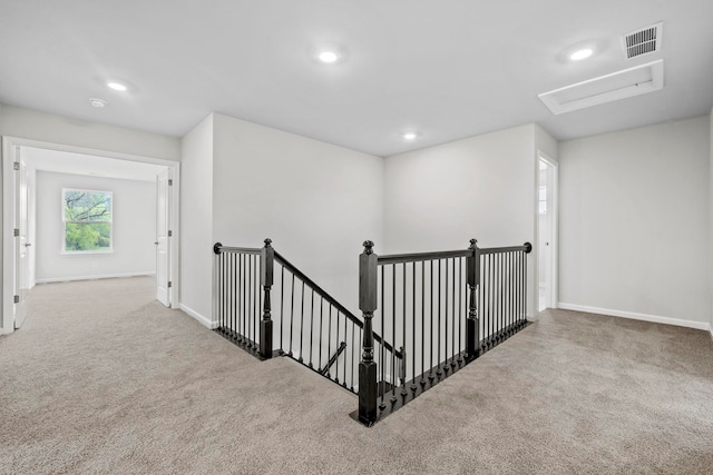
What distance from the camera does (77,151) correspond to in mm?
3662

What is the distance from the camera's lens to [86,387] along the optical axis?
2172 mm

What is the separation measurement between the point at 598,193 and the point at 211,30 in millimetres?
4590

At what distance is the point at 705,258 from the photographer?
3510mm

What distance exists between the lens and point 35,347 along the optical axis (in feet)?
9.52

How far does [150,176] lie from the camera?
282 inches

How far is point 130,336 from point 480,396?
3269mm

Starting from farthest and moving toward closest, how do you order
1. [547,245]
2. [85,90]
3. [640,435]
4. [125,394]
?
[547,245], [85,90], [125,394], [640,435]

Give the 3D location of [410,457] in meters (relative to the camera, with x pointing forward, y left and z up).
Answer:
(1.48, -0.25, -1.01)

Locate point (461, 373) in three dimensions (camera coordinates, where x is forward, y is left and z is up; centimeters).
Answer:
(237, -77, -99)

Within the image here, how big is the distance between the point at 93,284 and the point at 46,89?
196 inches

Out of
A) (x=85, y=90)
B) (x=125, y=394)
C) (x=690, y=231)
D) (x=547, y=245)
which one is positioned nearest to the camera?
(x=125, y=394)

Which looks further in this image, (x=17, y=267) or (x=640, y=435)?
(x=17, y=267)

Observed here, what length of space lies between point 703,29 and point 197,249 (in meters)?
4.69

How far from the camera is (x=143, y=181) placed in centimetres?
780

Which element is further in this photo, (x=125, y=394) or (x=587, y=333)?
(x=587, y=333)

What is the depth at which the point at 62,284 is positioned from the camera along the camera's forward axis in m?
6.52

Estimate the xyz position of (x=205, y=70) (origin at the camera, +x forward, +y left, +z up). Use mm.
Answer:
(2611, 1218, 1348)

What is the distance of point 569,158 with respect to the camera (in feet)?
14.4

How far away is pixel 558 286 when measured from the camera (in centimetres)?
443

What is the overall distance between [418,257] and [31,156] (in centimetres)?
681

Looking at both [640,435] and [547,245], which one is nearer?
[640,435]

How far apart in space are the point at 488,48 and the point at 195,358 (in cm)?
328
